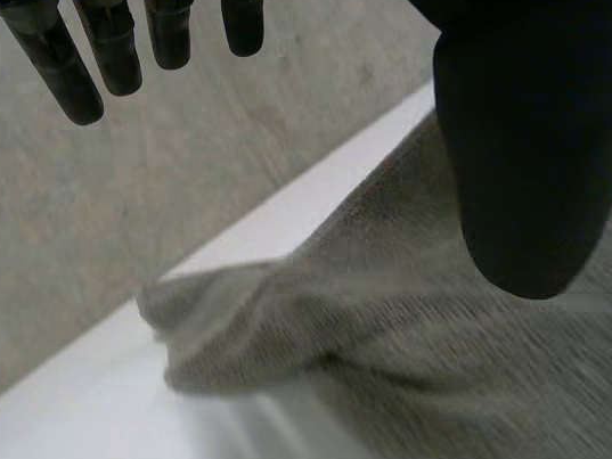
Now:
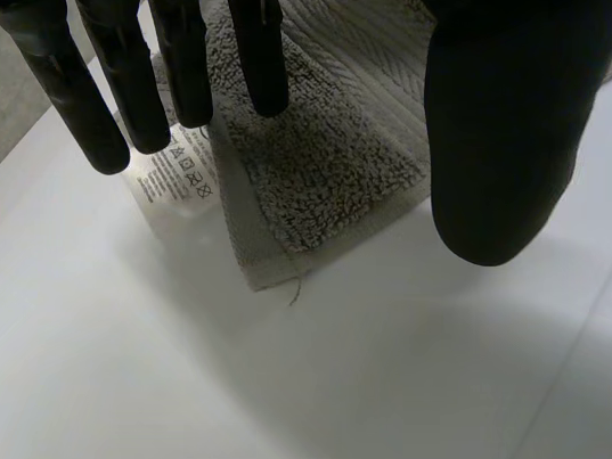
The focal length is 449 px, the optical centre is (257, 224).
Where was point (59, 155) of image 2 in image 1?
[137, 351]
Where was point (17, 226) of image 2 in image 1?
[84, 410]
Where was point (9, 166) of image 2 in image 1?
[103, 332]
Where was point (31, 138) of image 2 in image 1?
[127, 311]
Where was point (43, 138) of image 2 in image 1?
[135, 318]
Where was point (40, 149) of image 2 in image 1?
[128, 331]
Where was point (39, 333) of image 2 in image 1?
out of view
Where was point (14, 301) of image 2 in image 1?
out of view
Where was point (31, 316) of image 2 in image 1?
out of view
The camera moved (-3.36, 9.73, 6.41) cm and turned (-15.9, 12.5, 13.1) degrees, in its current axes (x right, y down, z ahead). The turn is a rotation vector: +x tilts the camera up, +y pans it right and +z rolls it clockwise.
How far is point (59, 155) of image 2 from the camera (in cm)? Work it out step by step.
Same point in image 1: (137, 351)
Lens distortion: small
Without the rotation = (137, 351) rotated by (15.9, -12.5, -13.1) degrees = (53, 264)
Shift in y = 264 - 155 = 109 px
Pixels from centre = 264 - 224 = 40 px
Depth = (focal length * move down - pixels from centre * move ahead) / shift = (449 * 9.73 - 40 * 6.41) / 109 = (4368.77 - 256.4) / 109 = 4112.37 / 109 = 37.7 cm
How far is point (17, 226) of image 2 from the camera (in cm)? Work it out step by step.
Same point in image 1: (84, 410)
Lens distortion: small
Without the rotation = (84, 410) rotated by (15.9, -12.5, -13.1) degrees = (17, 333)
Shift in y = 333 - 226 = 107 px
Pixels from centre = 333 - 224 = 109 px
Depth = (focal length * move down - pixels from centre * move ahead) / shift = (449 * 9.73 - 109 * 6.41) / 107 = (4368.77 - 698.69) / 107 = 3670.08 / 107 = 34.3 cm
